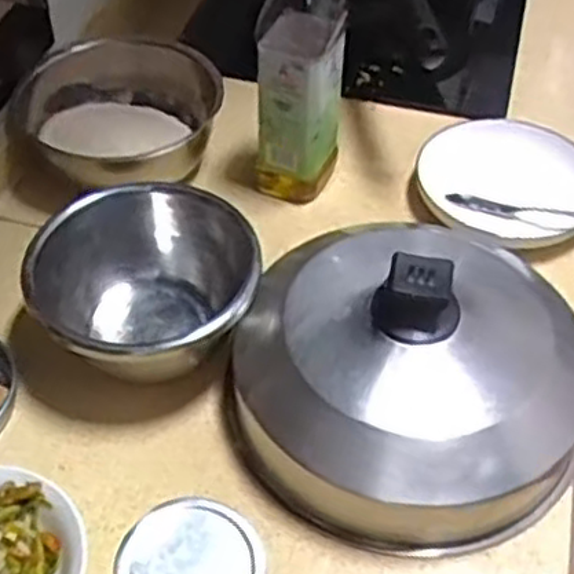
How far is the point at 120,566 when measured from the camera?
19.13 inches

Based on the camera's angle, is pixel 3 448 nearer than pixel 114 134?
Yes

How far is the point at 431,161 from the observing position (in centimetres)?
92.1

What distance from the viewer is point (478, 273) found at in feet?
2.293

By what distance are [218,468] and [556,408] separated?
271 millimetres

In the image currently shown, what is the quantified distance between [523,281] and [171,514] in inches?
14.58

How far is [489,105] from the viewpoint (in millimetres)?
2246

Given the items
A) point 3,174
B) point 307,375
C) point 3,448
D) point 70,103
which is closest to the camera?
point 307,375

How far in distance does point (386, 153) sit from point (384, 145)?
0.050 feet

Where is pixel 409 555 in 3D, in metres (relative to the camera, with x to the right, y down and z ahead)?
(0.091, 0.199, 0.624)

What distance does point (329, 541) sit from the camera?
2.061 feet

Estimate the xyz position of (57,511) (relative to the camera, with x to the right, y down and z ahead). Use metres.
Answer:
(-0.165, 0.161, 0.602)

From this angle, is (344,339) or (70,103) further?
(70,103)

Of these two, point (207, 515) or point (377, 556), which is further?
point (377, 556)

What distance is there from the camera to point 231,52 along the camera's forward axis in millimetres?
1189

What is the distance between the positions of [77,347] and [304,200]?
337mm

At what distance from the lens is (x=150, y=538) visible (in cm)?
49.6

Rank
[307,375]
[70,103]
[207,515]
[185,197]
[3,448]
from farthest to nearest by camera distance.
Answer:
1. [70,103]
2. [185,197]
3. [3,448]
4. [307,375]
5. [207,515]

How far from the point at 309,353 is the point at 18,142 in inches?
16.79

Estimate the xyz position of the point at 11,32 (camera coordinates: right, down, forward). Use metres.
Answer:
(-0.309, -0.286, 0.945)

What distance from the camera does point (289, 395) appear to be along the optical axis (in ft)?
2.051

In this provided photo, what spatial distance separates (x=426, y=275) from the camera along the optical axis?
24.75 inches

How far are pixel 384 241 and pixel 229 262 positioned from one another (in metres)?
0.154
